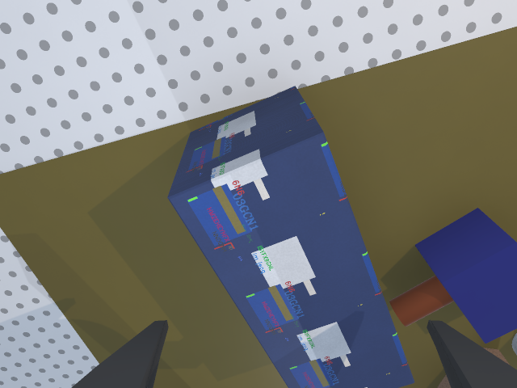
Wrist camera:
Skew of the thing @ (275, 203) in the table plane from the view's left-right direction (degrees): 67
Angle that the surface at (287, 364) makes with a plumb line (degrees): 90
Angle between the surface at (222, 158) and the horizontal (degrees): 90
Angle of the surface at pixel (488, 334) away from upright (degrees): 90
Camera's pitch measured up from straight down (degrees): 28
